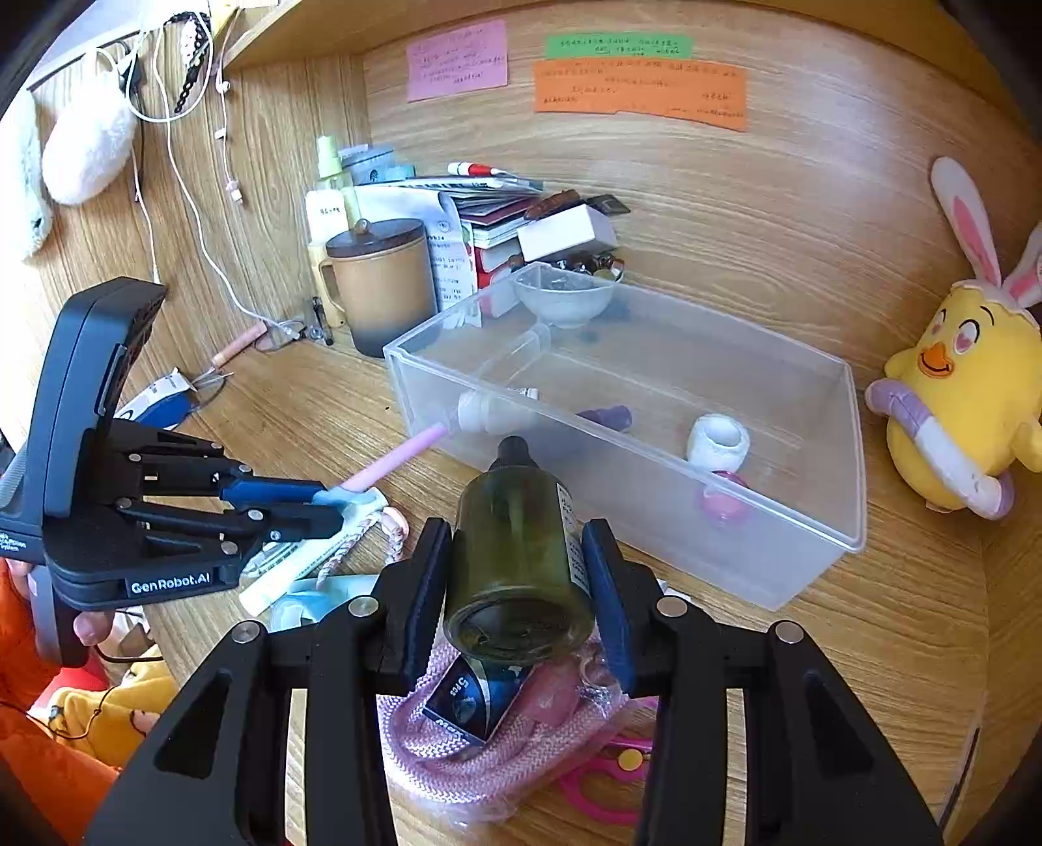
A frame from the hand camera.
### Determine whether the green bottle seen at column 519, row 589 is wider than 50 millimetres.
no

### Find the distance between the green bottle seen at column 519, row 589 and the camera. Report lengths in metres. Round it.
Depth: 0.09 metres.

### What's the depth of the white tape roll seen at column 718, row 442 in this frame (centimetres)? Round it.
It's 23 centimetres away.

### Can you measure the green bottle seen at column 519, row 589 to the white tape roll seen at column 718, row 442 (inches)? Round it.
Around 8 inches, point to point.

